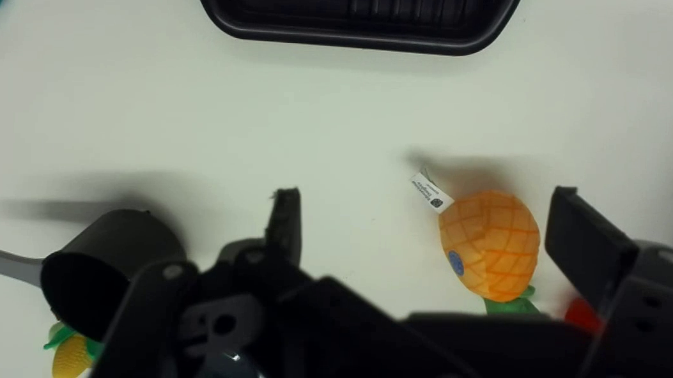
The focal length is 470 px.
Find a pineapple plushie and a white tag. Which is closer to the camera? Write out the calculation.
Pineapple plushie: at (490, 233), depth ~ 38.2 cm
White tag: at (439, 200), depth ~ 42.2 cm
Compare the depths: 38.2 < 42.2
Answer: pineapple plushie
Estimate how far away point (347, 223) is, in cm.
48.1
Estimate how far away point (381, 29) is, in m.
0.38
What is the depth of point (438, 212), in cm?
43.1
